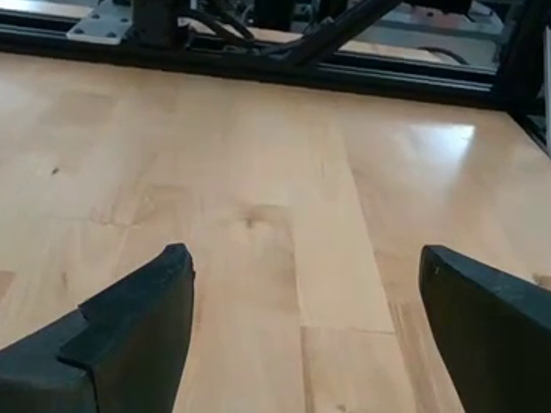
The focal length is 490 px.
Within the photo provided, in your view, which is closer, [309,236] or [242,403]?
[242,403]

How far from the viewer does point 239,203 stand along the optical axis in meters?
0.32

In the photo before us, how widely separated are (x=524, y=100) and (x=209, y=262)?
394 millimetres

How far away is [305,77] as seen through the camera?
1.600ft

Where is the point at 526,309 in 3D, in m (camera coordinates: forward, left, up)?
(0.075, -0.038, -0.015)

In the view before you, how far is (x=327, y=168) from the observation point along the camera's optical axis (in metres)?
0.36

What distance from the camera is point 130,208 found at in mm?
295

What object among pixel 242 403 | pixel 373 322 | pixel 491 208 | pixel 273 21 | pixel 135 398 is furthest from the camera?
pixel 273 21

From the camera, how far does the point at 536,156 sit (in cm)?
43.2

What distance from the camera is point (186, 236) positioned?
28.1 centimetres

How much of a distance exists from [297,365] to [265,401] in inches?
0.93

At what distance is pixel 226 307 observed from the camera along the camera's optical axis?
241 mm

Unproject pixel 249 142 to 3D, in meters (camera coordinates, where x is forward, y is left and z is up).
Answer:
(0.382, 0.021, 0.050)

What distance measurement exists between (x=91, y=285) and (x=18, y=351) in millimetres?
187

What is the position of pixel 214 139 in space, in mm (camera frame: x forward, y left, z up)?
(380, 48, 52)

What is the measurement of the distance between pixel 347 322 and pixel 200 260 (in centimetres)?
8.4

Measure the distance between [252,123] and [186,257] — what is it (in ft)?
1.05

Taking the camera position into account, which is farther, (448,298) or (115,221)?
(115,221)

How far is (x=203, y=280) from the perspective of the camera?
25.4 cm

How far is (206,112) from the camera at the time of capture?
0.42 m

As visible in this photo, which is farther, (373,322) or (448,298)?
(373,322)

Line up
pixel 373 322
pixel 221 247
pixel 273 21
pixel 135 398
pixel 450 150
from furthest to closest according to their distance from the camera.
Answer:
pixel 273 21, pixel 450 150, pixel 221 247, pixel 373 322, pixel 135 398

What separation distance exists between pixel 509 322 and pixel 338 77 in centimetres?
43.8
